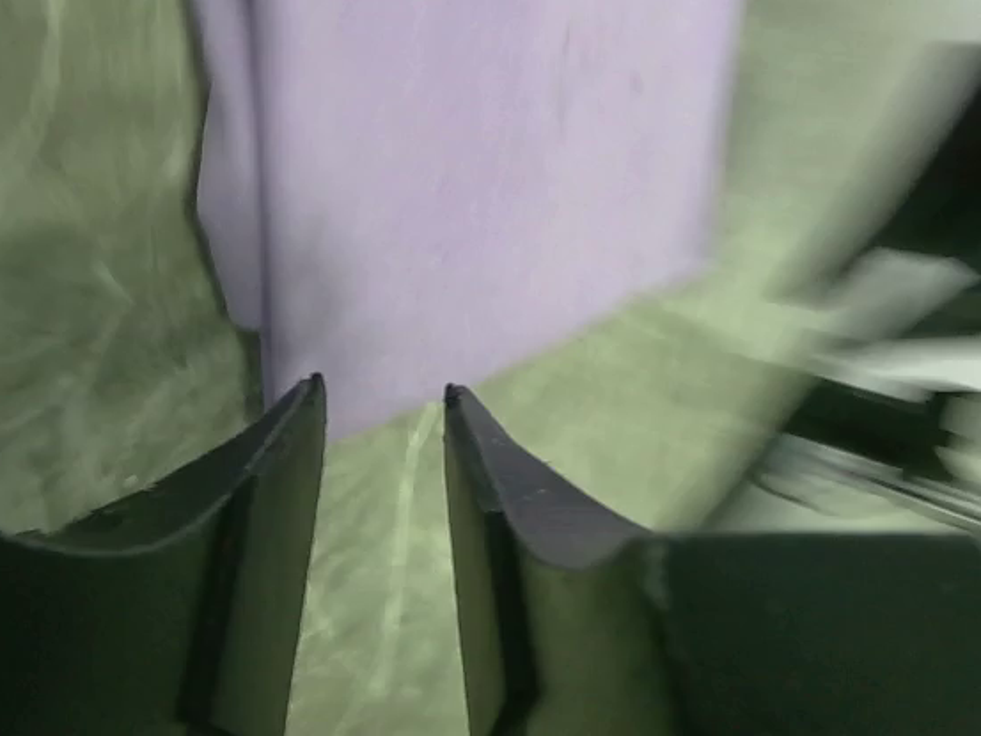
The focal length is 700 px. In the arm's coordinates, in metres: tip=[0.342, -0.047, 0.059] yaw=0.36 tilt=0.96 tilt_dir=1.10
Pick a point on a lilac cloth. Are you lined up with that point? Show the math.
Lilac cloth: pixel (470, 78)
Spot straight below the gripper: (250, 341)
Error right in the image: about 0.079 m
Error up in the image: about 0.068 m
Image right, in the arm's axes = (cos(yaw), sin(yaw)) = (cos(0.36), sin(0.36)) = (0.936, 0.352)
Image up, in the arm's axes = (-sin(yaw), cos(yaw)) = (-0.352, 0.936)
Move = error right * image right + error up * image up = 0.079 * (0.936, 0.352) + 0.068 * (-0.352, 0.936) = (0.050, 0.091) m
New position = tip + move = (0.342, -0.047) + (0.050, 0.091) = (0.392, 0.044) m
Distance to move = sqrt(0.050^2 + 0.091^2) = 0.104 m
Lined up (within 0.02 m)? 0.104 >= 0.02, so no
